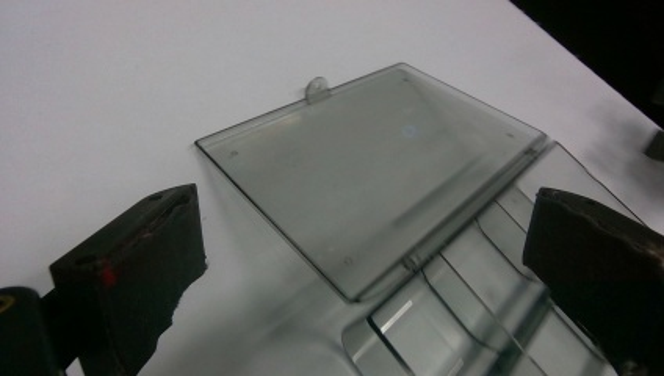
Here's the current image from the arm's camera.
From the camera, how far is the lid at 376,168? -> From where the picture was taken, the lid at 376,168 is about 22.3 cm away.
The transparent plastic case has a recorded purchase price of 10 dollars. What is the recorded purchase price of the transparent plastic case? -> The recorded purchase price of the transparent plastic case is 10 dollars.
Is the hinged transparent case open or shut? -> The transparent case is open.
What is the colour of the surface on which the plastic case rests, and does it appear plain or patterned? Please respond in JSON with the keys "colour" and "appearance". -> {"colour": "white", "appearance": "plain"}
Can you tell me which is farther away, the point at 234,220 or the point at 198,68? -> Comparing the point at 198,68 and the point at 234,220, the more distant object is the point at 198,68.
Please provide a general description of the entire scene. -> A transparent, grey-tinted plastic case with a flat lid and a compartmented section lies on a pale surface. Two dark gripper fingers extend into view from the left and right sides. A dark area is visible in the upper right corner.
